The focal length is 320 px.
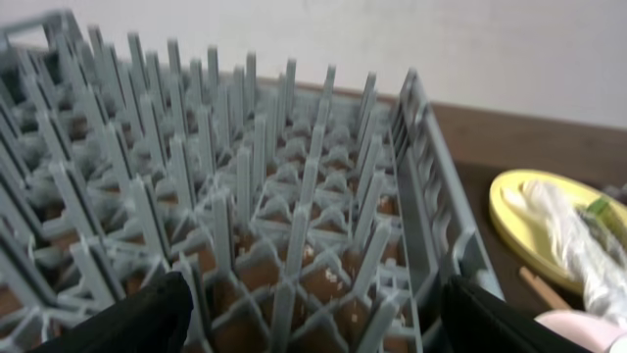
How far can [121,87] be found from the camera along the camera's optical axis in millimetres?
424

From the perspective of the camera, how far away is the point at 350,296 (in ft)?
0.812

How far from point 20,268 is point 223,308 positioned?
12.6 centimetres

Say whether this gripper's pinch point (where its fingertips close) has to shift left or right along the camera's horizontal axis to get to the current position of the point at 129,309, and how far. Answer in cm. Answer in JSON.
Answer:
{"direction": "left", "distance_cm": 4.0}

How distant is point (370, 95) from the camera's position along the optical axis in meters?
0.395

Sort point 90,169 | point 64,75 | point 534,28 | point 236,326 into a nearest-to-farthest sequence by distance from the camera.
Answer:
point 236,326 < point 90,169 < point 64,75 < point 534,28

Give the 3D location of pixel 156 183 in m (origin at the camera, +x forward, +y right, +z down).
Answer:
(0.326, -0.165, 0.007)

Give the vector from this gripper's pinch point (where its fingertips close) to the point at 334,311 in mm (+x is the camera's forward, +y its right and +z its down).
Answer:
(147, 15, 69)

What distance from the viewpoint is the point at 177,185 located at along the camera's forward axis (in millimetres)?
277

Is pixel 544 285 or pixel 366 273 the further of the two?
pixel 544 285

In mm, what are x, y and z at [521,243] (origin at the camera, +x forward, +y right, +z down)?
(312, 203, 66)

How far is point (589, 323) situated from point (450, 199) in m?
0.110

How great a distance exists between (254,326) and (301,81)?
1.524 feet

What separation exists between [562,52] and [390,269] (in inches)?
21.55

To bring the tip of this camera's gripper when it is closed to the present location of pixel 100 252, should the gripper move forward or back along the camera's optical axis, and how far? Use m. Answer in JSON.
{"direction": "forward", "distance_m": 0.078}

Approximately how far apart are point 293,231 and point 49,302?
0.173m

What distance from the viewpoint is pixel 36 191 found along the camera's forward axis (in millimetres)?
288

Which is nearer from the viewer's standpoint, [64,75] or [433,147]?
[433,147]

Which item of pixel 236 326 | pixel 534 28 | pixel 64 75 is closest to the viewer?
pixel 236 326

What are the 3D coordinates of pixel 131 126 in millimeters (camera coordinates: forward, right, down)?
(389, -227, -63)

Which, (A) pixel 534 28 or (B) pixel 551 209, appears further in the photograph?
(A) pixel 534 28

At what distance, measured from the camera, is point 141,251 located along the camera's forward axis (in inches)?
10.09

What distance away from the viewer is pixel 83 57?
0.463 metres

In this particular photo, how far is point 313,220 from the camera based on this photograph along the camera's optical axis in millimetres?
315

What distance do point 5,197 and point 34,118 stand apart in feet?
0.681

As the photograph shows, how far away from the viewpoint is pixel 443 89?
1.965 feet

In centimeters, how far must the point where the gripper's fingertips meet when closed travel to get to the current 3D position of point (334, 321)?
16.1
